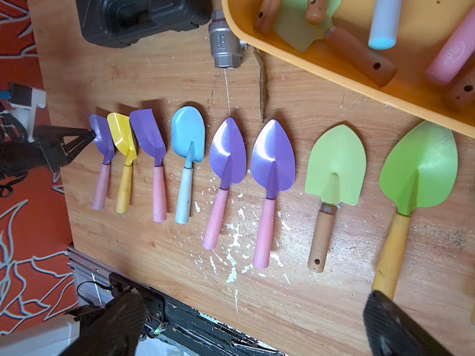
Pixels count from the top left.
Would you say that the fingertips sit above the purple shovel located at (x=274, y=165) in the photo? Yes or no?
No

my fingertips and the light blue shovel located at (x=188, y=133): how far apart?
About 35.4 cm

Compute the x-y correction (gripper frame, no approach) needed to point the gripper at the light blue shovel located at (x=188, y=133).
11.8 cm to the left / 3.7 cm down

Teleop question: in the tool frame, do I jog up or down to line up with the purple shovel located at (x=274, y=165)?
Down

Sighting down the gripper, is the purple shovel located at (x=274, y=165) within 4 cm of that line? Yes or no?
No

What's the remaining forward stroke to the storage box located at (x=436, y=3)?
About 22.3 cm

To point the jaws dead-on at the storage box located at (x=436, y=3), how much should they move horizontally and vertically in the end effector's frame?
18.3 cm to the right / 12.6 cm up

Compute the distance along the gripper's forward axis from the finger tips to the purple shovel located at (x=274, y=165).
About 25.7 cm

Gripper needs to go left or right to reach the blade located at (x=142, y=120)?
Left

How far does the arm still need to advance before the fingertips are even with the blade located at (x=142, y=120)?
About 35.7 cm

